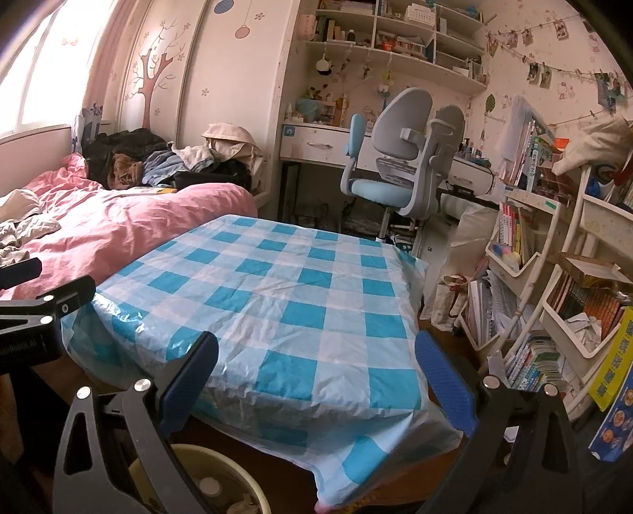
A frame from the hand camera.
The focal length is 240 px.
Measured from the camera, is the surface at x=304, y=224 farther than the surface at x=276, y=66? Yep
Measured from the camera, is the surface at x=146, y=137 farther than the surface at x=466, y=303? Yep
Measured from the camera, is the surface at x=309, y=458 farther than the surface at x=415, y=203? Nope
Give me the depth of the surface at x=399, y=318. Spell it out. Thirty-four centimetres
